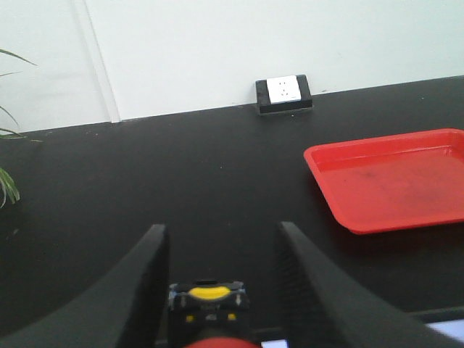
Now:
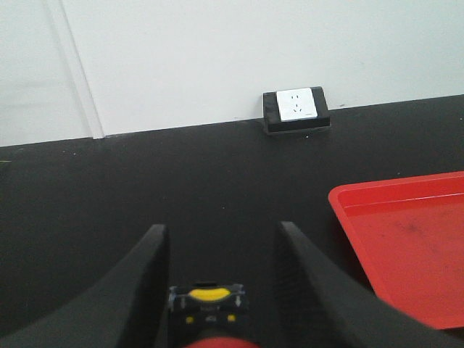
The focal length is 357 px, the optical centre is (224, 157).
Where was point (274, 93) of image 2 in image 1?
[265, 80]
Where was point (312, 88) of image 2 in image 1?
[297, 76]
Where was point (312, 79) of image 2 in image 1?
[297, 68]
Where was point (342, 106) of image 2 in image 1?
[324, 91]
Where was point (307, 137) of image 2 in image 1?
[292, 116]
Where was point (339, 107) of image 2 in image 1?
[322, 92]
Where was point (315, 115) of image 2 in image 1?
[299, 98]
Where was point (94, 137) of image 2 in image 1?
[112, 121]
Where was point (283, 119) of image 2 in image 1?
[272, 102]
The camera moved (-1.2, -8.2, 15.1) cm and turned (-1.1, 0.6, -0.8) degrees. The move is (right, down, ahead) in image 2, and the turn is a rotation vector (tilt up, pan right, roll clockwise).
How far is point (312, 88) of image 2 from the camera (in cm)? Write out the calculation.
Match in image 1: (297, 76)
Lens distortion: small
Without the rotation = (297, 76) rotated by (1.1, -0.6, 0.8) degrees = (295, 70)
Parallax in y = 70 - 88 = -18 px
Pixels from centre = 70 - 157 = -87 px
Depth = (focal length * move down - pixels from centre * move ahead) / parallax = (357 * (-8.2) - (-87) * 15.1) / (-18) = (-2927.4 - (-1313.7)) / (-18) = -1613.7 / (-18) = 89.7 cm
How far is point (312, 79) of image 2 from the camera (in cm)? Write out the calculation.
Match in image 1: (297, 68)
Lens distortion: small
Without the rotation = (297, 68) rotated by (1.1, -0.6, 0.8) degrees = (295, 62)
Parallax in x = 295 - 312 = -17 px
Pixels from centre = 295 - 224 = 71 px
Depth = (focal length * move right - pixels from centre * move ahead) / parallax = (357 * (-1.2) - 71 * 15.1) / (-17) = (-428.4 - 1072.1) / (-17) = -1500.5 / (-17) = 88.3 cm
